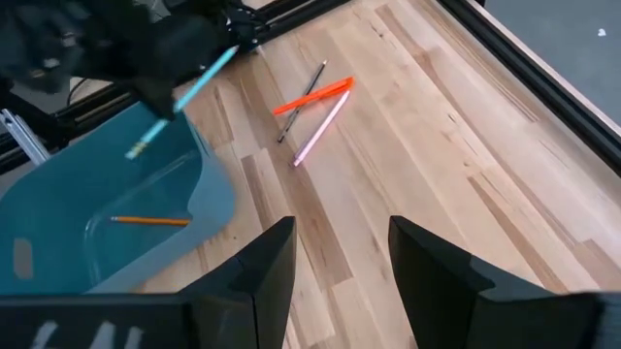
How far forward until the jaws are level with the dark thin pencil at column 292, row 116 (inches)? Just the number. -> 15.9
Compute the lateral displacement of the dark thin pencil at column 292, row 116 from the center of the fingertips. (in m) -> left by 0.048
